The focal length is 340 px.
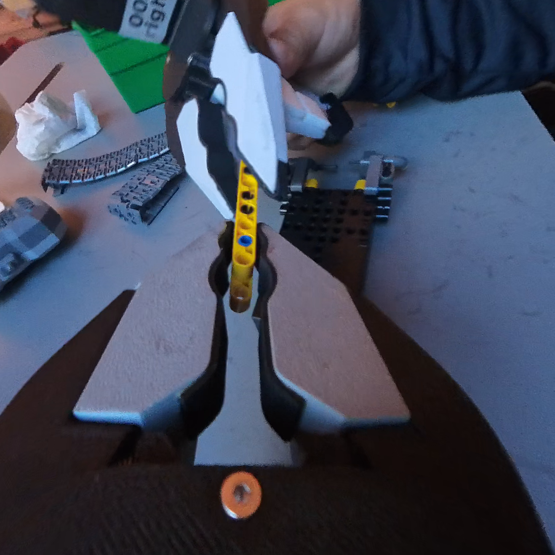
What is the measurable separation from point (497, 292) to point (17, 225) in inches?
12.76

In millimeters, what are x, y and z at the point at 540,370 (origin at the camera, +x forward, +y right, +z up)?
(181, 125, -44)

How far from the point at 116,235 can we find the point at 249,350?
161 mm

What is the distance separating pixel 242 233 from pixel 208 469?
0.268ft

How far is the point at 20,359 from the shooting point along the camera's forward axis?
22.2 cm

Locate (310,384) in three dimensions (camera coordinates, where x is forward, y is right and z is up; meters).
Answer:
(0.072, 0.006, -0.022)

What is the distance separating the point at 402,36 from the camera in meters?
0.243

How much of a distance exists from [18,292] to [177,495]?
11.22 inches

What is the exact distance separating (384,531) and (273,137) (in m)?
0.127

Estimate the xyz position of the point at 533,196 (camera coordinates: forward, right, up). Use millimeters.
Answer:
(236, 164, 54)

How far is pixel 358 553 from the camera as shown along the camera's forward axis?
0.048 m

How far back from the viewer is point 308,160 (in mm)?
242

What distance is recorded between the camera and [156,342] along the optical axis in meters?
0.077

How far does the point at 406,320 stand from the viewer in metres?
0.203

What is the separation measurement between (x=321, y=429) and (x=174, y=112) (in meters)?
0.200

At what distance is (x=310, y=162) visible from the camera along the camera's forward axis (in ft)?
0.802

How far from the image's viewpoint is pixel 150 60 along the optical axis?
34.4 centimetres

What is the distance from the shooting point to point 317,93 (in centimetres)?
24.7
